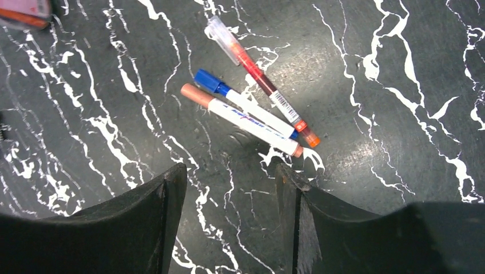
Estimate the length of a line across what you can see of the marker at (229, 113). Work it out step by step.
True size ≈ 12.2 cm
Endpoints: (182, 87), (301, 153)
Size in pixels = sqrt((301 - 182)^2 + (153 - 87)^2) = 136 px
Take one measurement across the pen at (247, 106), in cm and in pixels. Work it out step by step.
True size ≈ 10.4 cm
Endpoints: (196, 73), (296, 137)
Size in pixels = sqrt((296 - 196)^2 + (137 - 73)^2) = 119 px
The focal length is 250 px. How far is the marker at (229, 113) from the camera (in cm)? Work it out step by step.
Depth = focal length * true size / size in pixels = 250 * 12.2 / 136 = 22.4 cm
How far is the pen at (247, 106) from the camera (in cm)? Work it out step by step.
Depth = focal length * true size / size in pixels = 250 * 10.4 / 119 = 21.8 cm
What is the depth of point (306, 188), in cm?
10.2
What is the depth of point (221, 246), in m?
0.257
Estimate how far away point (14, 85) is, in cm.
28.0
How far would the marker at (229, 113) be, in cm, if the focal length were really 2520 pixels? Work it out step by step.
Depth = focal length * true size / size in pixels = 2520 * 12.2 / 136 = 226.1 cm
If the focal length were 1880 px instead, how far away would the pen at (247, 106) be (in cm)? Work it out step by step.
Depth = focal length * true size / size in pixels = 1880 * 10.4 / 119 = 164.3 cm
